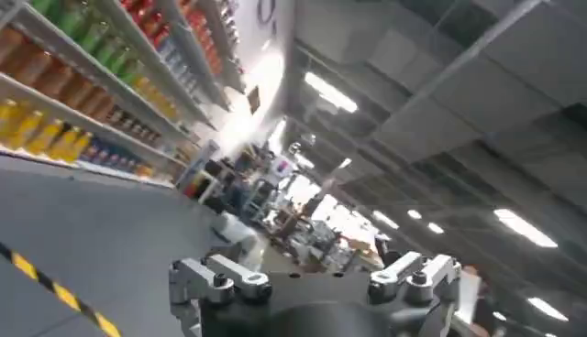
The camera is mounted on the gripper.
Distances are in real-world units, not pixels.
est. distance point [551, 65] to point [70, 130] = 3.56 metres
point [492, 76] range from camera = 2.89 metres
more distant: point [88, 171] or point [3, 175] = point [88, 171]
